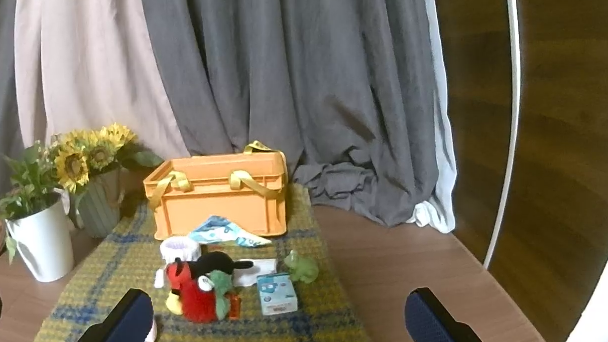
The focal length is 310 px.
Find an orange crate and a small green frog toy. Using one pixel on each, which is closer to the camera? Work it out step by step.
Orange crate: at (241, 188), depth ≈ 58.4 cm
Small green frog toy: at (302, 267), depth ≈ 48.9 cm
Compare the depths: 48.9 < 58.4
Closer: small green frog toy
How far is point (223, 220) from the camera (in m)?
0.61
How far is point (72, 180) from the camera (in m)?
0.54
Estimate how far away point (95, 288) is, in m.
0.47
